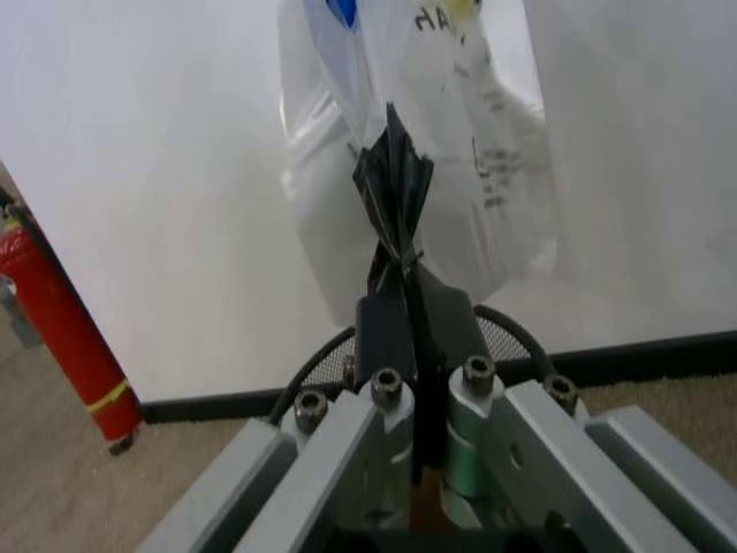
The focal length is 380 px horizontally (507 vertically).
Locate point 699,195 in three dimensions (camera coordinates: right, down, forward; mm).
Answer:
(398, -75, 436)

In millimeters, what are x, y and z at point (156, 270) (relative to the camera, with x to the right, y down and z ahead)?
(-402, -14, 717)

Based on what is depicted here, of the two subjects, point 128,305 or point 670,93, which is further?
point 128,305

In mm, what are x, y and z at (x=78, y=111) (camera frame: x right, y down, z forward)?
(-482, -214, 623)

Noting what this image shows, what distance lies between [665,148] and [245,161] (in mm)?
551

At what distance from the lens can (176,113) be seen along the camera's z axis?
0.574 meters

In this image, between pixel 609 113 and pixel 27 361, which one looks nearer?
pixel 609 113

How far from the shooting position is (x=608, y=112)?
0.427 m

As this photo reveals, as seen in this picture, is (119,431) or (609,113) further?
(119,431)

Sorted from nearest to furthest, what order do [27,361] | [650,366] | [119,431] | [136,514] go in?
1. [650,366]
2. [136,514]
3. [119,431]
4. [27,361]

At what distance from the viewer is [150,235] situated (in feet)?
2.249

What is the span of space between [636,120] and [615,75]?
0.048 m

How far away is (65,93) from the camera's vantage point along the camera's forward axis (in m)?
0.617

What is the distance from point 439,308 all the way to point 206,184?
0.587 m

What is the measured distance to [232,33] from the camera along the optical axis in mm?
505

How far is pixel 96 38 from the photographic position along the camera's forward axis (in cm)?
56.3

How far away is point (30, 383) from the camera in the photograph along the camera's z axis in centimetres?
140.2

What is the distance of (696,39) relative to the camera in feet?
1.258

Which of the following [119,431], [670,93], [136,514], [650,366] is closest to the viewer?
[670,93]

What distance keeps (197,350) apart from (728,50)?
0.869m

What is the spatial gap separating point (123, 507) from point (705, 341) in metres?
1.008

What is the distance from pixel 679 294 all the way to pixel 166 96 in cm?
75.9

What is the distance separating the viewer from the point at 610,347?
538mm
